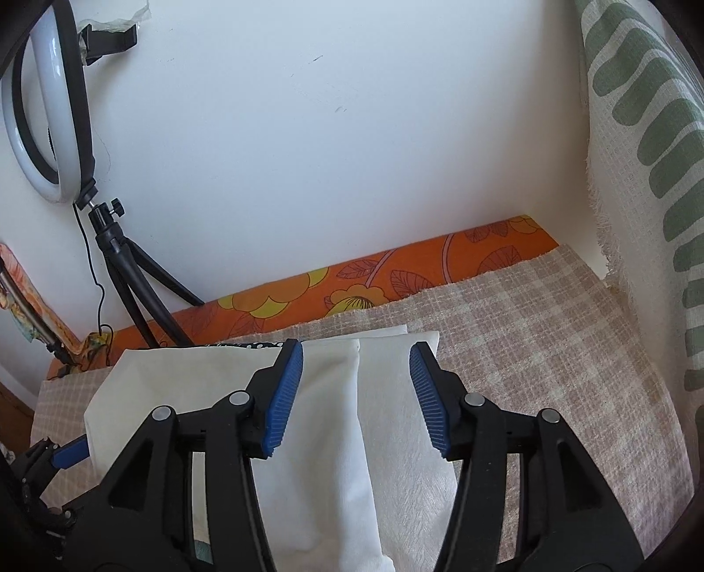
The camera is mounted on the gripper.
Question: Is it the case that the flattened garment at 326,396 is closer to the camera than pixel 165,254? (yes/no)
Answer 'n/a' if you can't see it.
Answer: yes

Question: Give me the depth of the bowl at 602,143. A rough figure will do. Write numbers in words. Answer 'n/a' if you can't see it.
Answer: n/a

